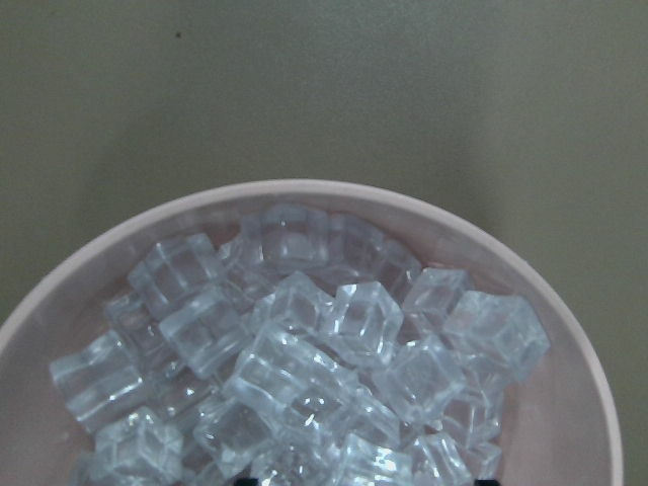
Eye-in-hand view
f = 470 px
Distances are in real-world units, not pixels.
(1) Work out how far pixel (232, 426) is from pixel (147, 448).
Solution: 0.032 meters
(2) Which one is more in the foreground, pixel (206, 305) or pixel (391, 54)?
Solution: Pixel (206, 305)
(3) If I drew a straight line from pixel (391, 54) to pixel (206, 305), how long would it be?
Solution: 0.141 meters
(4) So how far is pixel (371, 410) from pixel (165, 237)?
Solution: 0.097 meters
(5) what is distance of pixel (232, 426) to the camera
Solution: 0.174 meters
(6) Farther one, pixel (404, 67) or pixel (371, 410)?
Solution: Pixel (404, 67)
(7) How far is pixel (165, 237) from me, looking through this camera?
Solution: 0.155 meters
